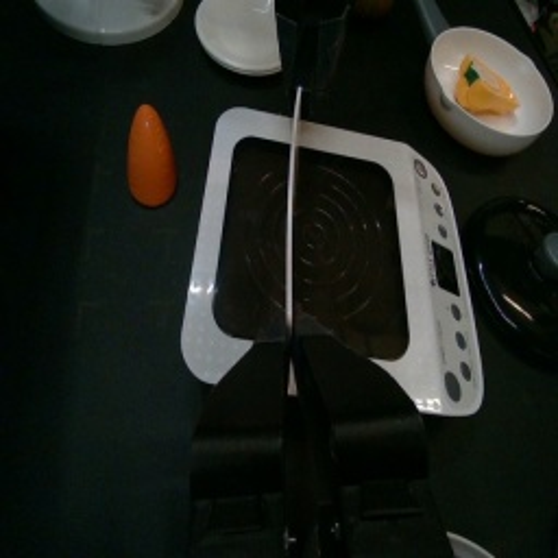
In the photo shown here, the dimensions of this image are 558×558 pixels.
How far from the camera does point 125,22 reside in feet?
0.92

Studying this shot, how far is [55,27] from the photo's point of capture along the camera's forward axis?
0.28m

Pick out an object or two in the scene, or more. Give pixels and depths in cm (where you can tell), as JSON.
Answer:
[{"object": "orange carrot", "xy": [149, 155], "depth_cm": 21.4}, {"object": "white bowl", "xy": [519, 129]}, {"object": "white-framed induction hob", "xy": [360, 229]}]

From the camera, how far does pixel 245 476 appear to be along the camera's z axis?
70 mm

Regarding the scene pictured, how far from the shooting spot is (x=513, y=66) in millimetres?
326

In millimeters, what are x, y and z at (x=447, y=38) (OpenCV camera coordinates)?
(162, -176, 326)

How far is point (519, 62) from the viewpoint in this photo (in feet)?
1.06

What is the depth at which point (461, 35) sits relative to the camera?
1.067ft

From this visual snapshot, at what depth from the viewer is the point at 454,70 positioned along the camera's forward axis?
33.1cm

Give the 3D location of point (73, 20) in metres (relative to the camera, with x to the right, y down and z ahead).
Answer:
(-0.167, -0.158, 0.273)

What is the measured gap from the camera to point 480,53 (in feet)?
1.08
